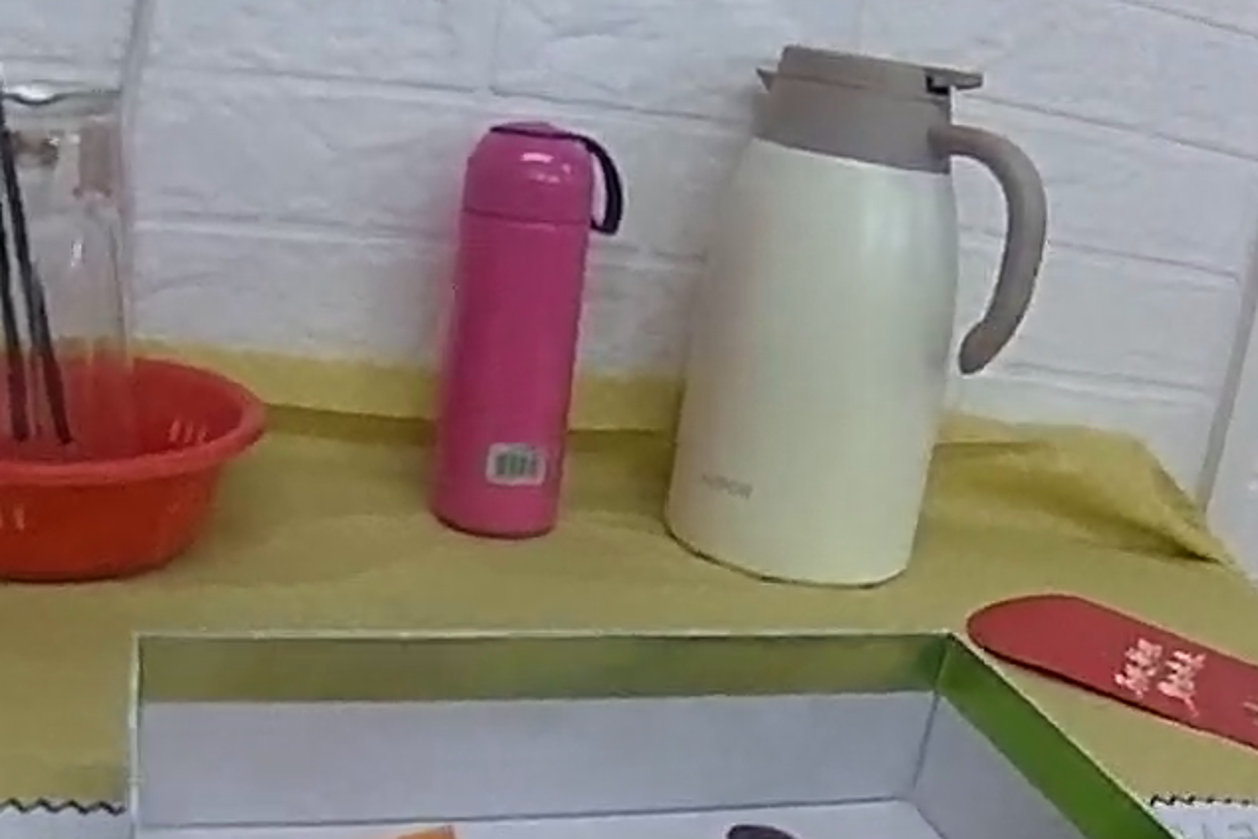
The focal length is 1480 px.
At full length, the pink bottle at column 536, row 185 measures close to 203mm.
From the lens, the cream thermos jug at column 834, row 256 is about 675mm away.
For the pink bottle at column 536, row 185, the width is 61mm.
Judging by eye, the green box at column 592, row 768 is 482mm from the camera.
Seen from the camera, the pink bottle at column 536, row 185 lies at a depth of 677mm.
